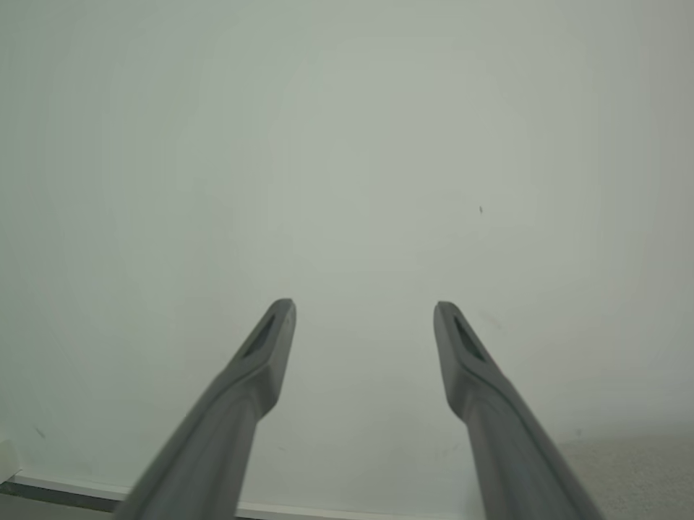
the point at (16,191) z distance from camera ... 0.623 m
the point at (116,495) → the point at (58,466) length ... 0.163 m
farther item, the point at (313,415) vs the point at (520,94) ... the point at (313,415)
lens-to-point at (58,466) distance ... 0.739 m
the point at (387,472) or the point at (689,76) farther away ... the point at (387,472)
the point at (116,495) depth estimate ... 0.691 m
